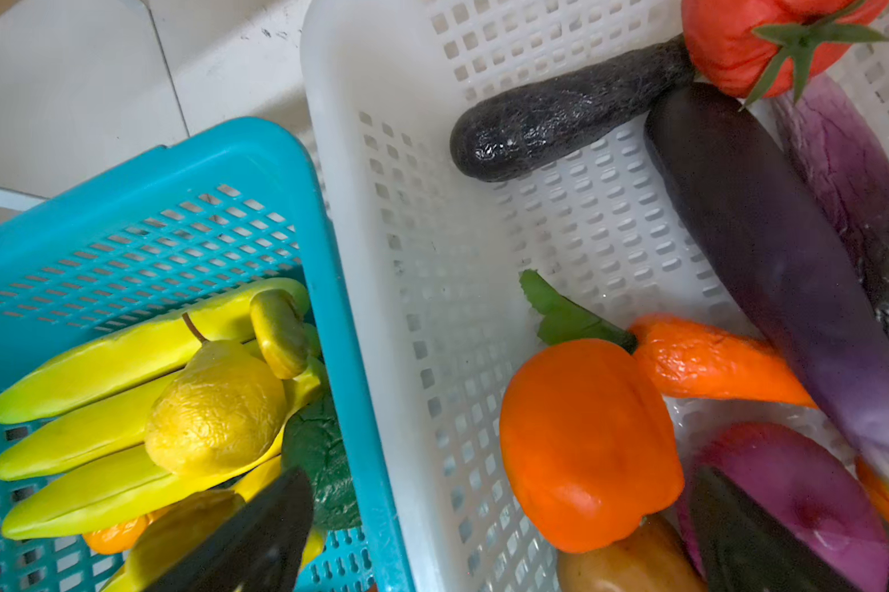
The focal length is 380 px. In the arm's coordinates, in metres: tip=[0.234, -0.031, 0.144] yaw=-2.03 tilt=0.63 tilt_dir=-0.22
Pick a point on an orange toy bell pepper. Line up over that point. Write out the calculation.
Orange toy bell pepper: pixel (581, 440)
Spot straight below the gripper: (520, 437)
Offset right in the picture ~ 0.021 m
Offset up in the picture ~ 0.000 m
Picture right, in the arm's axes = (cos(yaw), sin(yaw)) = (cos(-2.03), sin(-2.03)) = (-0.443, -0.896)
Picture up, in the arm's axes = (-sin(yaw), cos(yaw)) = (0.896, -0.443)
Move = offset right * picture right + offset up * picture up = 0.021 * (-0.443, -0.896) + 0.000 * (0.896, -0.443) = (-0.009, -0.019) m
Target = tip + move = (0.234, -0.031) + (-0.009, -0.019) = (0.225, -0.050) m
Distance to move = sqrt((-0.009)**2 + (-0.019)**2) = 0.021 m
Lined up already (within 0.02 m)? 0.021 >= 0.02, so no
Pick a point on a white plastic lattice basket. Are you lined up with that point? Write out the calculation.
White plastic lattice basket: pixel (476, 234)
Spot straight below the gripper: (520, 437)
Offset right in the picture ~ -0.030 m
Offset up in the picture ~ 0.084 m
Picture right, in the arm's axes = (cos(yaw), sin(yaw)) = (cos(-2.03), sin(-2.03)) = (-0.443, -0.896)
Picture up, in the arm's axes = (-sin(yaw), cos(yaw)) = (0.896, -0.443)
Move = offset right * picture right + offset up * picture up = -0.030 * (-0.443, -0.896) + 0.084 * (0.896, -0.443) = (0.089, -0.010) m
Target = tip + move = (0.234, -0.031) + (0.089, -0.010) = (0.323, -0.041) m
Distance to move = sqrt(0.089**2 + (-0.010)**2) = 0.090 m
Lined up (within 0.02 m)? 0.090 >= 0.02, so no
